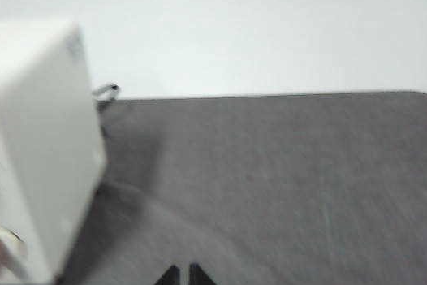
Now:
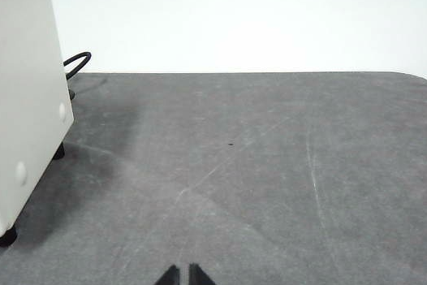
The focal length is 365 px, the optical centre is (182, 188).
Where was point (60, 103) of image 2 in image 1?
[94, 152]
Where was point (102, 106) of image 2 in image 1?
[129, 138]
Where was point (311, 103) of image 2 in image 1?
[327, 130]
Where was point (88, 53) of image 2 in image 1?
[117, 87]
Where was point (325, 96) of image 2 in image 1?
[341, 121]
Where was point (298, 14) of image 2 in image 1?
[314, 40]
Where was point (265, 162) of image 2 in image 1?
[280, 198]
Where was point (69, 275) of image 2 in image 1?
out of view
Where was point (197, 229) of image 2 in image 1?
[218, 269]
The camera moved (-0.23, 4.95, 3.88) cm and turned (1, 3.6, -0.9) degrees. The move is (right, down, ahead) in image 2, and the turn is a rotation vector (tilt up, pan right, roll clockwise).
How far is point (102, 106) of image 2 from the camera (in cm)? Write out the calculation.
In image 1: (129, 138)
Lens distortion: small
Corrected for the turn = (129, 138) rotated by (-1, -3.6, 0.9) degrees = (106, 143)
Shift in y = 143 - 106 = 37 px
Pixels from centre = 143 - 188 = -45 px
Depth = (focal length × move down - pixels from centre × move ahead) / shift = (365 × 4.95 - (-45) × 3.88) / 37 = (1806.75 - (-174.6)) / 37 = 1981.35 / 37 = 53.5 cm
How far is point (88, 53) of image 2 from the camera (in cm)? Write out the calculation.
In image 1: (117, 87)
Lens distortion: small
Corrected for the turn = (117, 87) rotated by (-1, -3.6, 0.9) degrees = (95, 91)
Shift in y = 91 - 53 = 38 px
Pixels from centre = 91 - 188 = -97 px
Depth = (focal length × move down - pixels from centre × move ahead) / shift = (365 × 4.95 - (-97) × 3.88) / 38 = (1806.75 - (-376.36)) / 38 = 2183.11 / 38 = 57.5 cm
